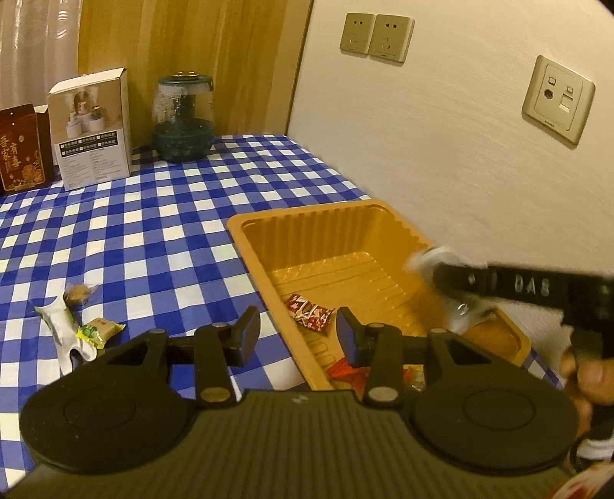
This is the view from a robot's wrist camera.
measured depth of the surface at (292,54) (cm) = 57.2
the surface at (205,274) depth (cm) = 30.0
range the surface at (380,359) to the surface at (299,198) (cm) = 40.1
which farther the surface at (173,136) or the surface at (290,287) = surface at (173,136)
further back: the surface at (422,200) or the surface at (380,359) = surface at (422,200)
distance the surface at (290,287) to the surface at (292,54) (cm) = 55.7
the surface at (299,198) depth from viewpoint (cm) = 46.2
